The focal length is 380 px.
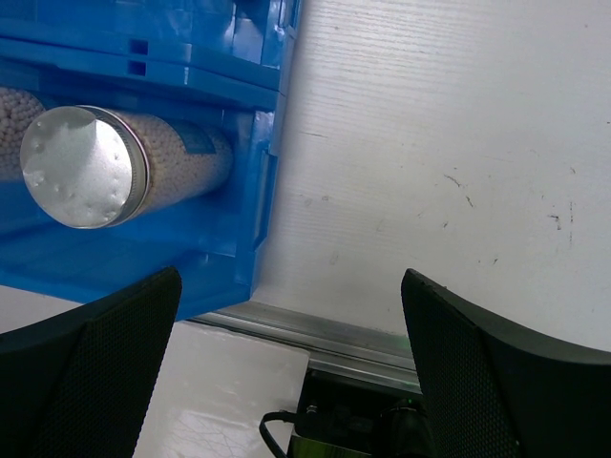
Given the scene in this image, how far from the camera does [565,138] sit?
27.9 centimetres

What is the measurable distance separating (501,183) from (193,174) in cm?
23.3

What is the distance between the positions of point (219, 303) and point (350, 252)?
0.12m

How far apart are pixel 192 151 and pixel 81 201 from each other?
0.08 meters

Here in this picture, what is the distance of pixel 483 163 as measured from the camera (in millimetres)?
291

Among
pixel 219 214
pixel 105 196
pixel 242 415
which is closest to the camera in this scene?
pixel 105 196

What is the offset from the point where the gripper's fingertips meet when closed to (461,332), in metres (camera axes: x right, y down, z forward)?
(0.045, 0.008, -0.057)

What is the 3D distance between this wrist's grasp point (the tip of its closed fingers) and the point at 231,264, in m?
0.17

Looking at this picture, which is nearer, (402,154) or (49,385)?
(49,385)

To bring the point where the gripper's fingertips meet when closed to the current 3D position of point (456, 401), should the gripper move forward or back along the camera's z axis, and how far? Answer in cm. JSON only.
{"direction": "back", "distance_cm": 5.5}

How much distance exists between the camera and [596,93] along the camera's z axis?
0.885ft

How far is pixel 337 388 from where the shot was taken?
13.68 inches

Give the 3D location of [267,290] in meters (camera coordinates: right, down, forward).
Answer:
(-0.035, 0.051, 0.341)

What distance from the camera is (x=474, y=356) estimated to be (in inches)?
3.36

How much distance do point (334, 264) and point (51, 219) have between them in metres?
0.27

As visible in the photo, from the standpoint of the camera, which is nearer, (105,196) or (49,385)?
(49,385)

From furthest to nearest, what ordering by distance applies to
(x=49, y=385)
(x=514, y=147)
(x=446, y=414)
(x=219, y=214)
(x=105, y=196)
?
(x=219, y=214) > (x=514, y=147) > (x=105, y=196) > (x=446, y=414) > (x=49, y=385)

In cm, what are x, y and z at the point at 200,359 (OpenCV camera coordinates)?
(-10.2, 12.1, 36.1)

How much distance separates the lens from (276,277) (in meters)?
0.34

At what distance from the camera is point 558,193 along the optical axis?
28.8 cm

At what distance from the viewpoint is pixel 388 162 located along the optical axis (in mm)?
301

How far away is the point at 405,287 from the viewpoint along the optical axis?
14.3cm

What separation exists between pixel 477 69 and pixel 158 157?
0.776 feet

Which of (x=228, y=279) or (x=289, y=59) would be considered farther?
(x=228, y=279)

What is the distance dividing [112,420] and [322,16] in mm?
292

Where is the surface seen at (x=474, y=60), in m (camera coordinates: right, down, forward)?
(0.125, -0.130, 0.276)

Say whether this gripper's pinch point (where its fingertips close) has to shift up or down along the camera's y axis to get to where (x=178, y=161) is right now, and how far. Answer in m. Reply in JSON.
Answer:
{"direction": "up", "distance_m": 0.058}
